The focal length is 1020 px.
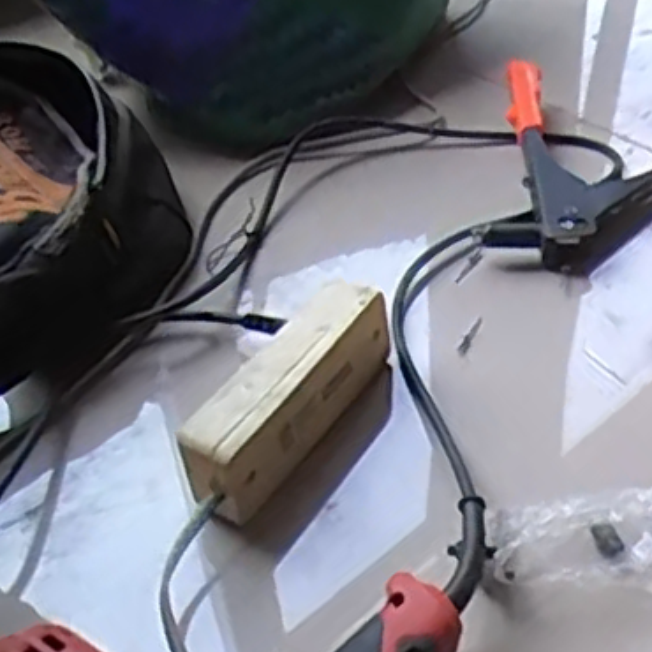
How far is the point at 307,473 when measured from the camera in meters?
0.621

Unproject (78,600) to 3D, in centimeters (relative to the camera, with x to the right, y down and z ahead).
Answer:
(-13.3, 14.7, 57.9)

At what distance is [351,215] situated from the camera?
84.4 centimetres

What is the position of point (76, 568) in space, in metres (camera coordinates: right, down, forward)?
(-0.135, 0.130, 0.578)

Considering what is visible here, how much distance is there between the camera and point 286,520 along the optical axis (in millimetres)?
616

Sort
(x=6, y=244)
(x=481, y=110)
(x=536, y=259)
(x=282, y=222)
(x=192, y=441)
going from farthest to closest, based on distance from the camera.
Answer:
1. (x=481, y=110)
2. (x=282, y=222)
3. (x=536, y=259)
4. (x=6, y=244)
5. (x=192, y=441)

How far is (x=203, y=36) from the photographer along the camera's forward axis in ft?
2.672

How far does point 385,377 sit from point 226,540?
0.154 meters

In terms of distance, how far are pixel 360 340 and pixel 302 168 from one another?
25.5 cm

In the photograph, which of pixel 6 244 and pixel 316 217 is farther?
pixel 316 217

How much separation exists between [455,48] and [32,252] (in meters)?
0.599

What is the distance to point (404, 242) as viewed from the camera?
34.19 inches

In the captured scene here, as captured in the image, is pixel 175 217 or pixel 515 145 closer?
pixel 175 217

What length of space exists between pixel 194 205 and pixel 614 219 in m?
0.327

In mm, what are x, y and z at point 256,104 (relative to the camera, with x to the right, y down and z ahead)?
(-59, -187, 855)

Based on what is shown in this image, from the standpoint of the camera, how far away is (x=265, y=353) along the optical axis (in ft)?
1.975

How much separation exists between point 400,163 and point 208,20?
0.198 meters

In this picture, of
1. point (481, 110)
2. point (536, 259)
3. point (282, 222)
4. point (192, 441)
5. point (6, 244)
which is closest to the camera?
point (192, 441)

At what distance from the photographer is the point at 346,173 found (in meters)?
0.848

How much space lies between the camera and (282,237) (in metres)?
0.814

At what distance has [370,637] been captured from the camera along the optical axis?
18.67 inches

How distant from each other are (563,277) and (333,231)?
0.203 meters
